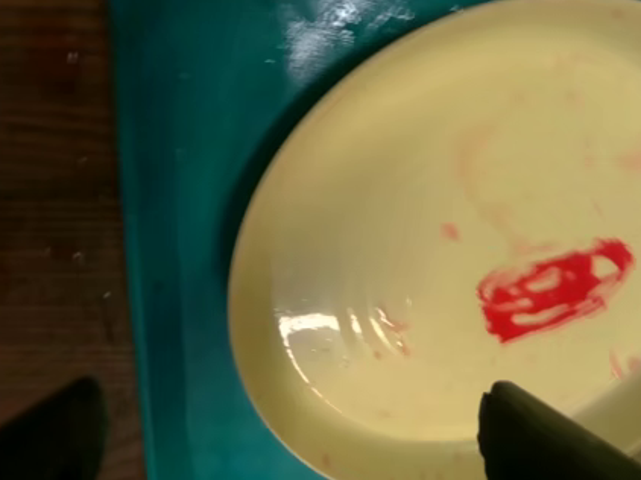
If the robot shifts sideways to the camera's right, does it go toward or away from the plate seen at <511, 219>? toward
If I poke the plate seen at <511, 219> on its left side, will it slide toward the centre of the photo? no
